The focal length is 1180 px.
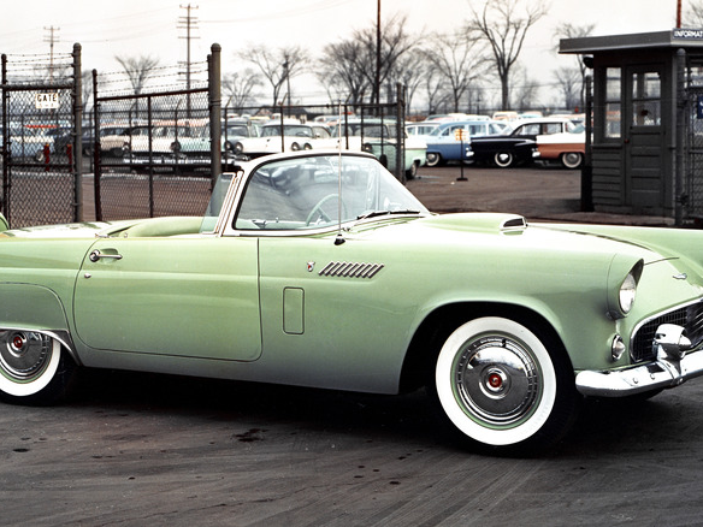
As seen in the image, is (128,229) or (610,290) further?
(128,229)

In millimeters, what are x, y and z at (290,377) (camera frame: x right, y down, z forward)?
(-289, 540, 5587)

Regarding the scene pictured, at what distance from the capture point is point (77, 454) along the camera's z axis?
17.4 feet

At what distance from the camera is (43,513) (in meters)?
4.44

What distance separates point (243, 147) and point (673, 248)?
90.5 ft

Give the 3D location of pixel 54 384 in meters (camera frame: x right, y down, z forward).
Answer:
(-1.58, 0.64, 6.21)

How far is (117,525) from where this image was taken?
429cm

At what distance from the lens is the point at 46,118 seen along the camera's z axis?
49.4ft

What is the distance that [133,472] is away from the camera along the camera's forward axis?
4.99m

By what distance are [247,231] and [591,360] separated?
1.85m

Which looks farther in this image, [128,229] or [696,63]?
[696,63]

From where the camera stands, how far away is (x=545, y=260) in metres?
5.07

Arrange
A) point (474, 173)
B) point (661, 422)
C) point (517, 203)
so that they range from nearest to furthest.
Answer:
point (661, 422) < point (517, 203) < point (474, 173)

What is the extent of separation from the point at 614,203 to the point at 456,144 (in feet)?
69.1

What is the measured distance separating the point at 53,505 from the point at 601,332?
2.32 metres

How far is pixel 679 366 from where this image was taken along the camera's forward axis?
16.9 ft

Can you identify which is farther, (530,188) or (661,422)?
(530,188)

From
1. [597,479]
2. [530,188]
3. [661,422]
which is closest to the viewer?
[597,479]

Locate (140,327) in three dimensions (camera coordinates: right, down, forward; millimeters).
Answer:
(-1060, 323, 5878)

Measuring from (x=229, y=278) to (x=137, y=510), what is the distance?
4.97 ft

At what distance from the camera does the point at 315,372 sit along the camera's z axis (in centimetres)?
552

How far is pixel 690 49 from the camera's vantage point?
55.3ft

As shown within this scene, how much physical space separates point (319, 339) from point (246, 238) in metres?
0.68
